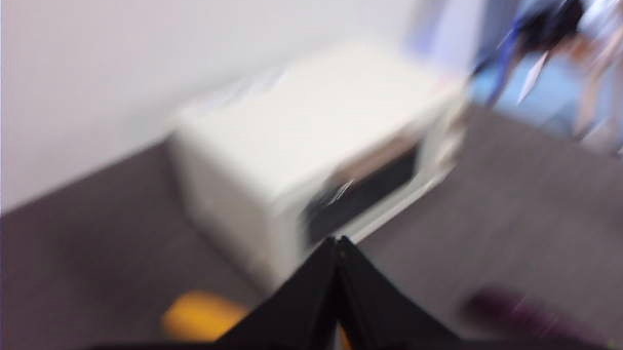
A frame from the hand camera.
Is the cream Toshiba oven less than 300mm away from the gripper tips or not? Return a boolean. false
